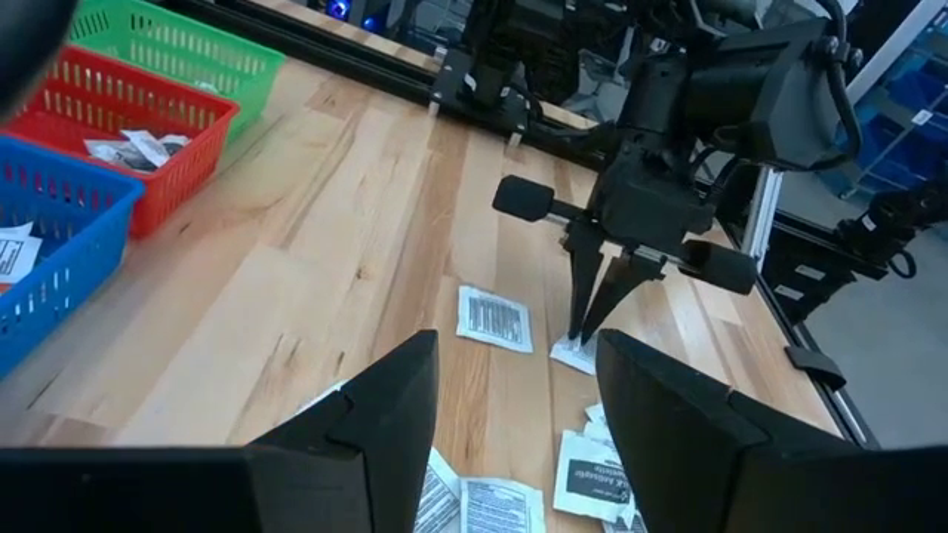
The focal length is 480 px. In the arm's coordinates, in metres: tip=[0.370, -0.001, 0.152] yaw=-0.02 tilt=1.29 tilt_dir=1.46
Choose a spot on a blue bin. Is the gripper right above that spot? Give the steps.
Blue bin: pixel (67, 194)
Spot straight below the gripper: below the picture
Error right in the picture: about -0.210 m
Error up in the picture: about 0.155 m
Picture right, in the arm's axes = (cos(yaw), sin(yaw)) = (cos(-0.02), sin(-0.02)) = (1.000, -0.020)
Picture up, in the arm's axes = (-sin(yaw), cos(yaw)) = (0.020, 1.000)
Move = error right * picture right + error up * picture up = -0.210 * (1.000, -0.020) + 0.155 * (0.020, 1.000) = (-0.207, 0.159) m
New position = tip + move = (0.370, -0.001) + (-0.207, 0.159) = (0.163, 0.158) m
Length of the move = sqrt((-0.207)^2 + 0.159^2) = 0.261 m
Lined up (within 0.02 m)? 0.261 >= 0.02, so no
